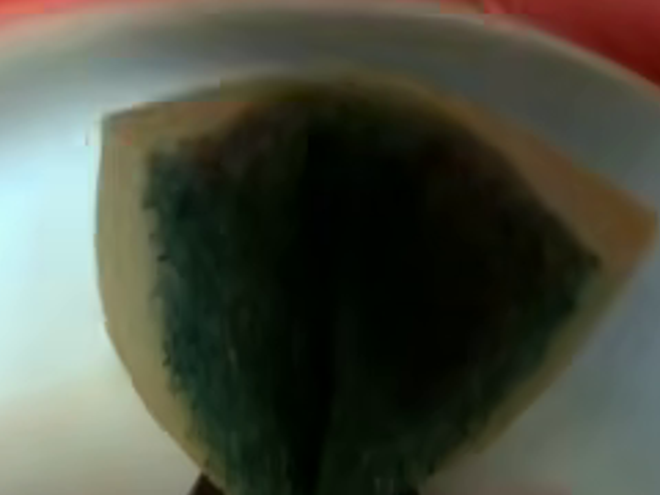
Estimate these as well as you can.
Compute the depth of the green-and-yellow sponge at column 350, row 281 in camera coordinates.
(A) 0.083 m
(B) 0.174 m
(A)
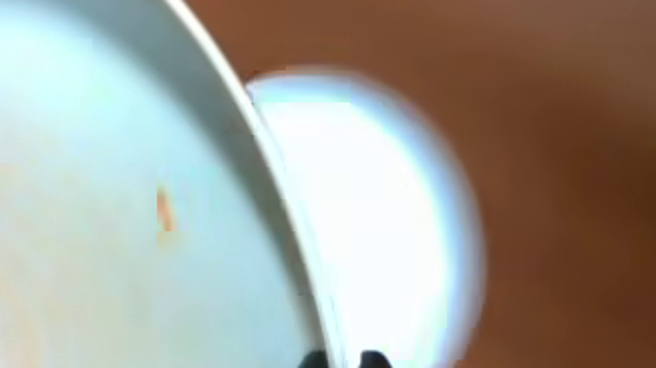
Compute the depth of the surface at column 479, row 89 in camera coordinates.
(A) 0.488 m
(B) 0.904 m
(A)
